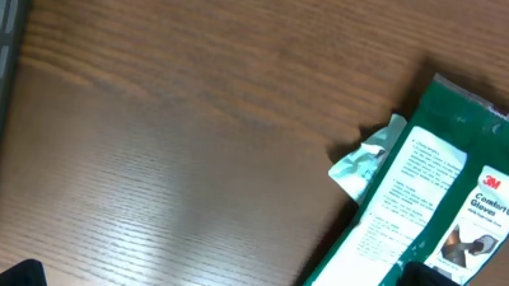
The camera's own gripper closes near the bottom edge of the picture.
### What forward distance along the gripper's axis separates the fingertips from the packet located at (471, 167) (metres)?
Something like 0.22 m.

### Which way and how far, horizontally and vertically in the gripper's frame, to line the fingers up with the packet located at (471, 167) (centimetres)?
It's 21 cm right and 10 cm down.

